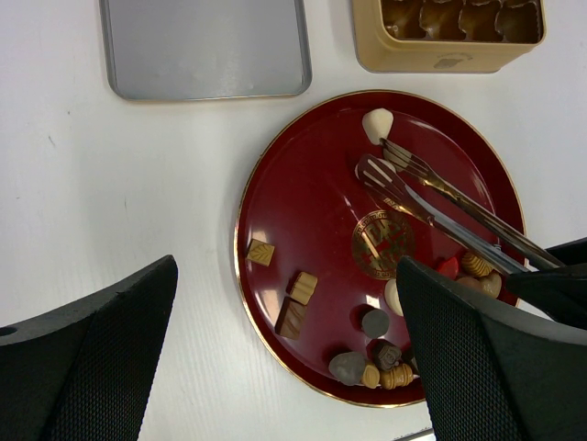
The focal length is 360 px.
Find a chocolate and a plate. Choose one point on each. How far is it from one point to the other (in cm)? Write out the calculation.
Chocolate: at (290, 321), depth ≈ 32.4 cm
Plate: at (306, 206), depth ≈ 34.9 cm
Offset in the image plane ≈ 10.5 cm
Depth offset = 34.9 - 32.4 = 2.5 cm
Distance = sqrt(offset in the image plane^2 + depth offset^2) = sqrt(10.5^2 + 2.5^2) = 10.8 cm
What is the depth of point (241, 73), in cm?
34.4
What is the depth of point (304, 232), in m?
0.35
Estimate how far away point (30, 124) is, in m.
0.30
